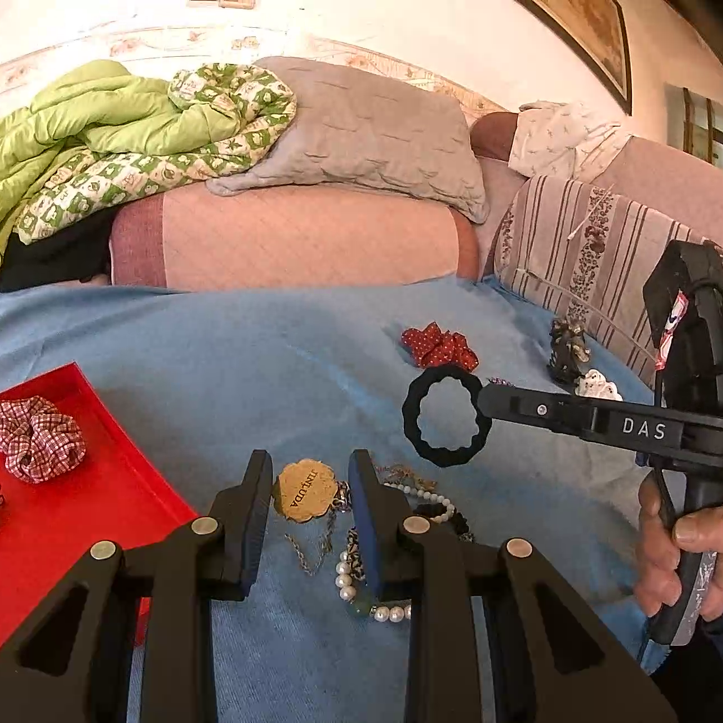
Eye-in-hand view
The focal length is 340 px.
Prompt: Teleop here, how wide is the gold tag so I can set the jaws, in meters?
Response: 0.022 metres

Prompt: What's the spatial distance between the gold tag @ [300, 490] and the checked scrunchie @ [36, 440], in meters?
Response: 0.212 metres

Prompt: The red tray or the blue blanket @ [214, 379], which one's closer?
Response: the red tray

Prompt: How far would I have to move to get from the striped cushion @ [592, 251] to the red tray @ [136, 462] in a straight line, in meters?
Response: 0.820 metres

Prompt: Which one is farther, camera-wise: the checked scrunchie or the gold tag?
Response: the checked scrunchie

